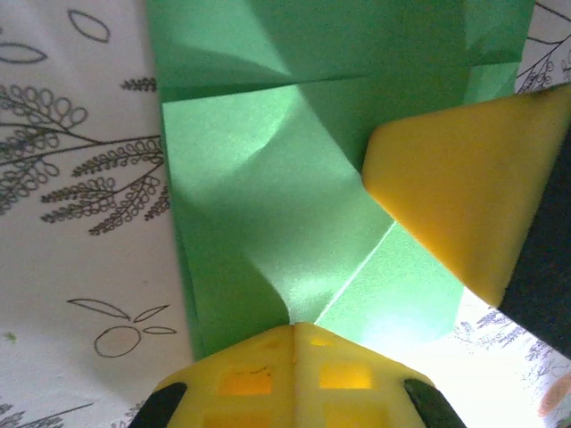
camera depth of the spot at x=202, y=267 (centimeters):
7.4
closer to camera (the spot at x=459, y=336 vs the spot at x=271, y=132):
spot at x=271, y=132
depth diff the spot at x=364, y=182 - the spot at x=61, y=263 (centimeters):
2.2
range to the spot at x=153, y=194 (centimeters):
6.4
